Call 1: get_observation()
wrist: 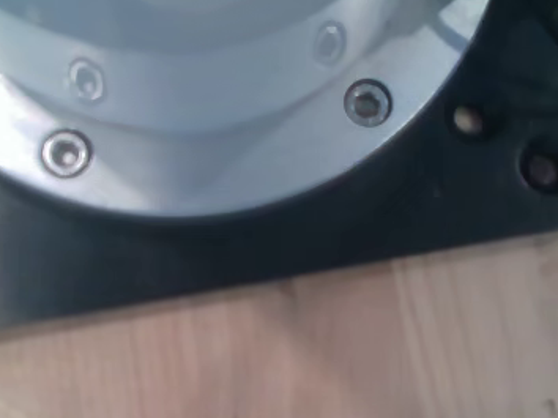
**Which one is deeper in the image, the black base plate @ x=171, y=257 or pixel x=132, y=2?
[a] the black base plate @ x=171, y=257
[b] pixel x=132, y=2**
a

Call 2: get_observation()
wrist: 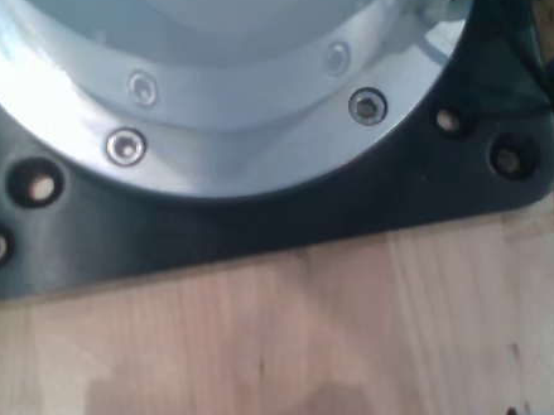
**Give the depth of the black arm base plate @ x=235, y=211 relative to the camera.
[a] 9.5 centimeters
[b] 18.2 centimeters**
b

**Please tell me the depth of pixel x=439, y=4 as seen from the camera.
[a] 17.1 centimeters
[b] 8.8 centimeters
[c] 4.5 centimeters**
a

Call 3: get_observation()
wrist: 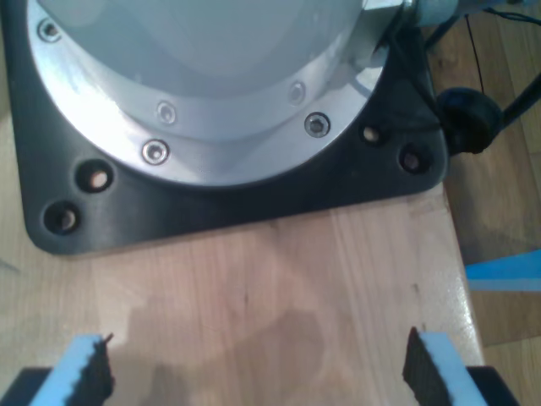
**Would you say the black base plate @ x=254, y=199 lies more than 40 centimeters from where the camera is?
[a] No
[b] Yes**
a

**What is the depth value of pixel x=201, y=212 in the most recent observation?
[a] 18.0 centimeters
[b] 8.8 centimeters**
a

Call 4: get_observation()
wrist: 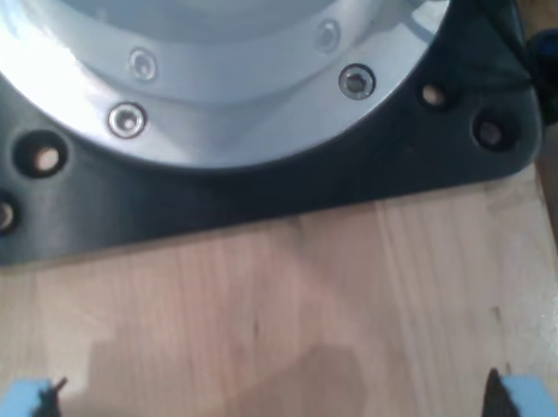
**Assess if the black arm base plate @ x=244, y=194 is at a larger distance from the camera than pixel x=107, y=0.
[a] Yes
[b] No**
a

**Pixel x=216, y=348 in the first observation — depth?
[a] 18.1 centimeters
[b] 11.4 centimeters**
a

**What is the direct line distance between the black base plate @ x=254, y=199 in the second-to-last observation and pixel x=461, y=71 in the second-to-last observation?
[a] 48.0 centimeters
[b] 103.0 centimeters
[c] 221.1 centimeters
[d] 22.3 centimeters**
b

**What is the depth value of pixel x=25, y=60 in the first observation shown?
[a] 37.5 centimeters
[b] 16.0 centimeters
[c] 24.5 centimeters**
b

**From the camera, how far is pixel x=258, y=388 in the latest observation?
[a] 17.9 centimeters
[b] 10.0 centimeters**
a

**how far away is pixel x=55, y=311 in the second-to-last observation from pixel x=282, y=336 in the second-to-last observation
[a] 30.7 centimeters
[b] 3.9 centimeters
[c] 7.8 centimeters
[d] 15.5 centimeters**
c

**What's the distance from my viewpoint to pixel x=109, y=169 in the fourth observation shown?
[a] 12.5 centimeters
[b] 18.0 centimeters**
b

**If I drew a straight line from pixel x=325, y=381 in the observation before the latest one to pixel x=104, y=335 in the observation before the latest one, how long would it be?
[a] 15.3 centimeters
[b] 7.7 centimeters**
b

